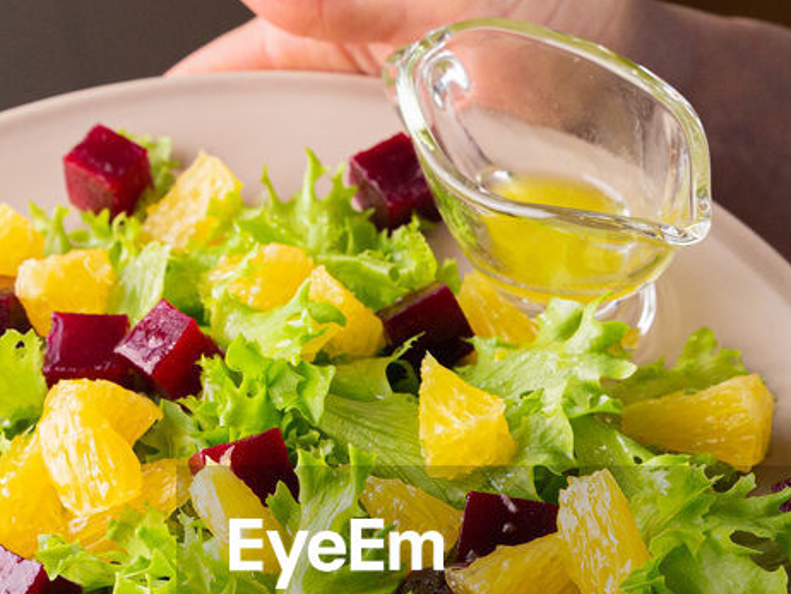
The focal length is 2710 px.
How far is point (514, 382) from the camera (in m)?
0.563
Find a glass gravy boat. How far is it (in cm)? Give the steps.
Pixel: (553, 163)
Opposite edges: (410, 43), (670, 259)
Apparent span = √((670 − 410)² + (259 − 43)²) = 338 px
True span ≈ 7.5 cm
Distance = focal length × true span / apparent span = 2710 × 7.5 / 338 = 60.1 cm
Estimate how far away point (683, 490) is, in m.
0.541
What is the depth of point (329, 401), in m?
0.559
